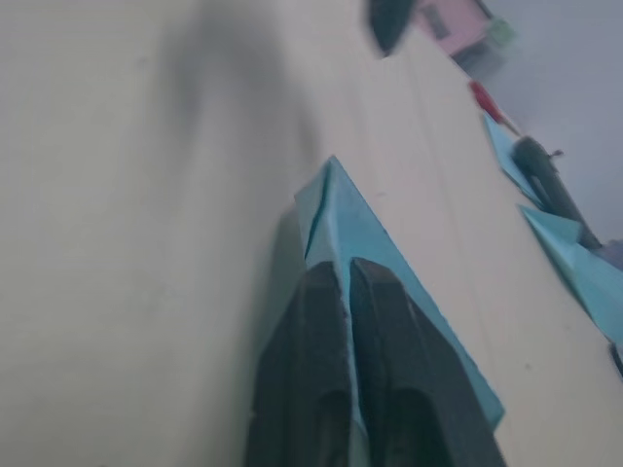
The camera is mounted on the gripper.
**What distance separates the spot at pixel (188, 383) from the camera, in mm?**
107 millimeters

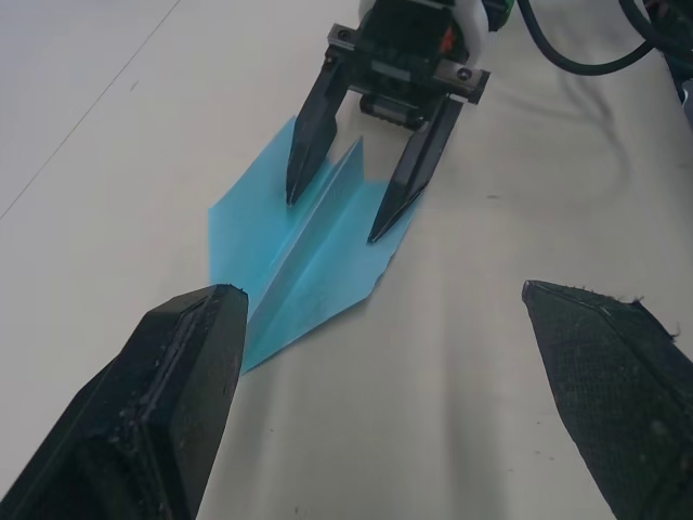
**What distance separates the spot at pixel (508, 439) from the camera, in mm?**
155 millimeters

